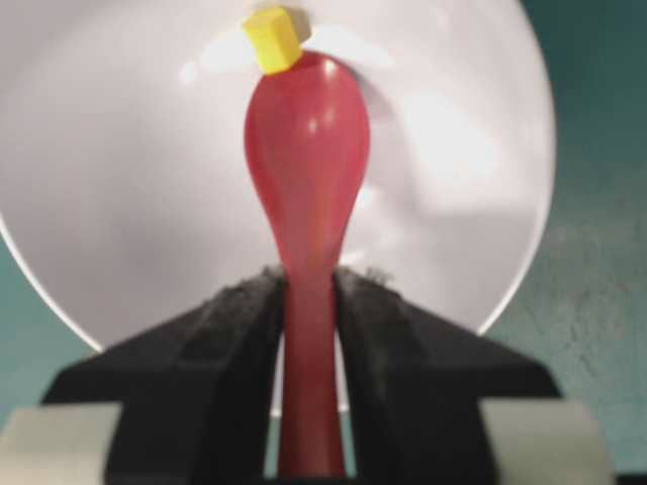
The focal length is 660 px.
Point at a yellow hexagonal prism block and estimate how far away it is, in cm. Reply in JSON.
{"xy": [273, 38], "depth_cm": 18.7}
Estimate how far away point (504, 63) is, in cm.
16.3
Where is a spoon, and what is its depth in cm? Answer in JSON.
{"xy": [307, 171], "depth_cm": 17.8}
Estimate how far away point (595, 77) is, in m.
0.208
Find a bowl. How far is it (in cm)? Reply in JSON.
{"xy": [122, 203], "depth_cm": 22.0}
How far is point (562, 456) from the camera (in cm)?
7.1
